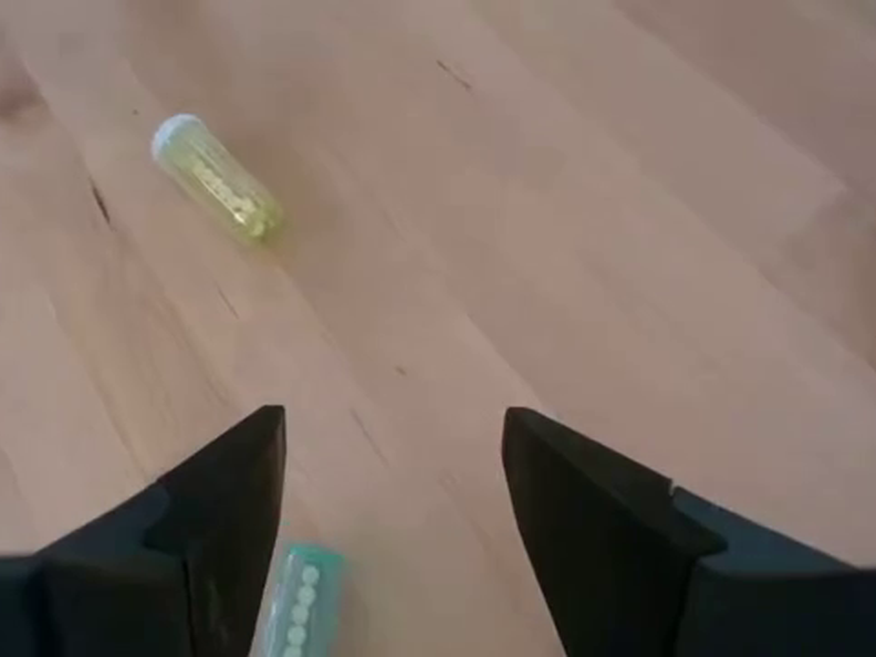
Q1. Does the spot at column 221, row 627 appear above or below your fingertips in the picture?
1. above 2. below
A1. 2

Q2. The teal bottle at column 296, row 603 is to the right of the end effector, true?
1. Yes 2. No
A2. 2

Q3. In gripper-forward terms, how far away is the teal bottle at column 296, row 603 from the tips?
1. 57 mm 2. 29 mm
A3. 1

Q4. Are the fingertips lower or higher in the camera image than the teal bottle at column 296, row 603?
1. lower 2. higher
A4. 2

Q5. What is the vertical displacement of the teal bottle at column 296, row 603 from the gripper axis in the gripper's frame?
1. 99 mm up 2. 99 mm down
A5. 2

